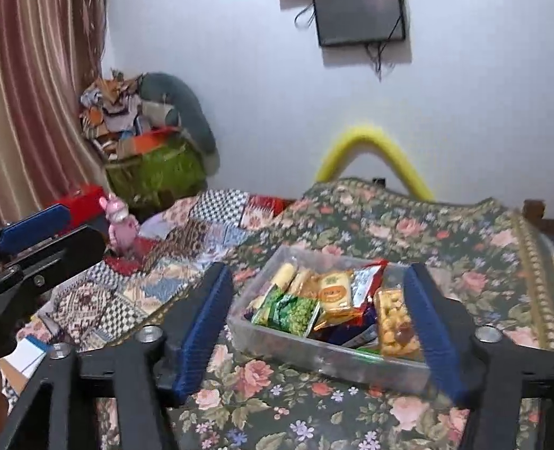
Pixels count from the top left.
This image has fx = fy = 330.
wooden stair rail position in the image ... not in this picture
